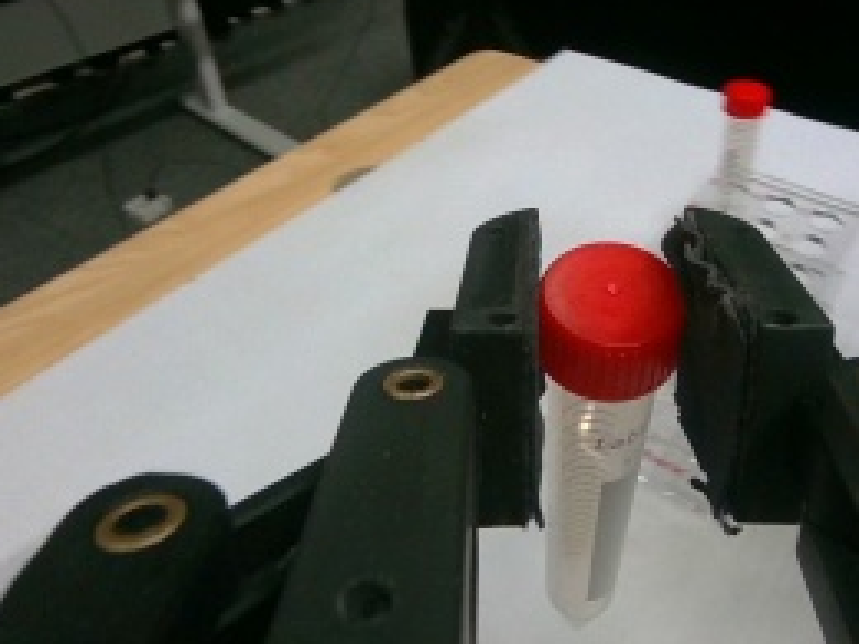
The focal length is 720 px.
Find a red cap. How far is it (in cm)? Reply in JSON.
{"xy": [612, 295], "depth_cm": 8.7}
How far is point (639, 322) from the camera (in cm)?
8.5
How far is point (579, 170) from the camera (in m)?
0.518
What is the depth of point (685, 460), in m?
0.307
